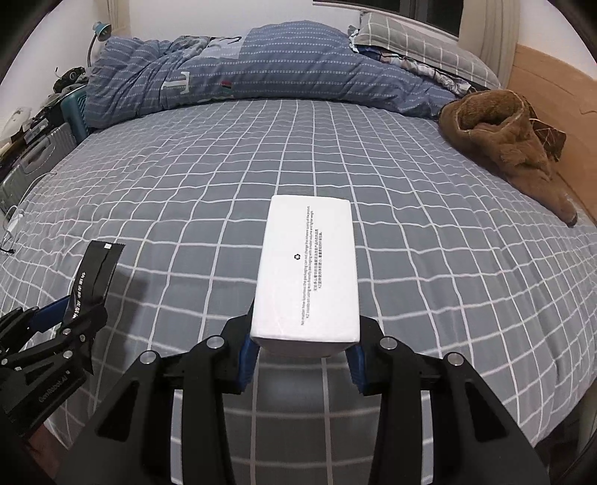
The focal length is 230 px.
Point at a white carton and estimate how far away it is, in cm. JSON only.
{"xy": [305, 309], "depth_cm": 8.0}
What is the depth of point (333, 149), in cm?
39.3
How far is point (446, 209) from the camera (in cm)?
28.2
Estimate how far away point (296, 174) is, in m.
0.32
